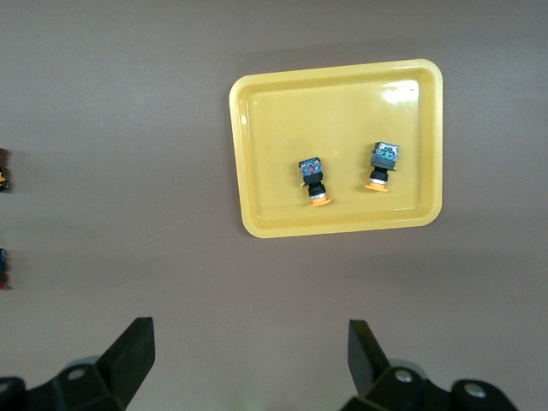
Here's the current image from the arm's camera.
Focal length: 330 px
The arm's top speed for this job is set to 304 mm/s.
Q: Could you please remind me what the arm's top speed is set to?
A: 304 mm/s
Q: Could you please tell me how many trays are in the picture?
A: There is one tray.
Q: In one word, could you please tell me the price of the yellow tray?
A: Unknown
Q: Point (37, 317) — depth? (in cm) Number only.
A: 63.3
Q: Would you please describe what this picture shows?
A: Two small dark objects with orange ends lie in a yellow tray on a grey surface, with black gripper fingers at the bottom and parts of other small objects at the left edge.
